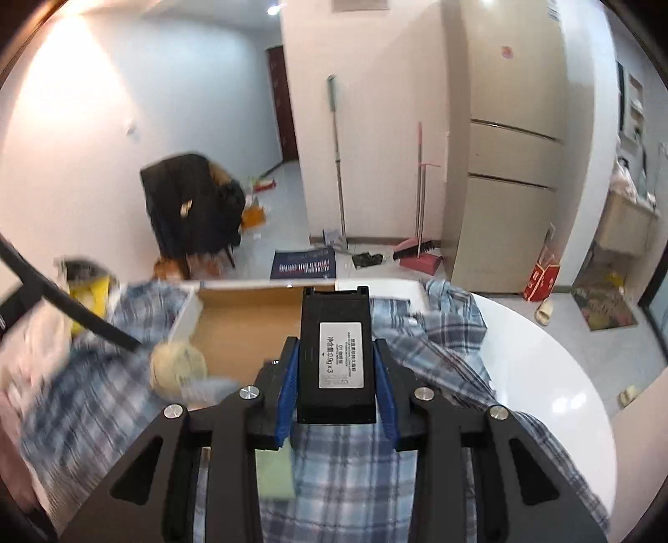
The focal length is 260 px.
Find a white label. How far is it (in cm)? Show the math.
Location: (336, 351)
Opposite edges: (319, 355), (363, 355)
Size in the image = 363 - 319 = 44 px
Real size ≈ 1.9 cm
Distance = focal length * real size / size in the image = 260 * 1.9 / 44 = 11.2 cm
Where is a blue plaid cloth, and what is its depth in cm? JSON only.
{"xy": [375, 480], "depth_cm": 19.6}
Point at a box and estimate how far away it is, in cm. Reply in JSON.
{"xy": [250, 329], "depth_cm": 36.4}
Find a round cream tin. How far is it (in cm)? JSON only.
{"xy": [180, 366], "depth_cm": 25.3}
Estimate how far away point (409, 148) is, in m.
1.352
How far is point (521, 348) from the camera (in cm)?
29.2
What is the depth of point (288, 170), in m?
3.765
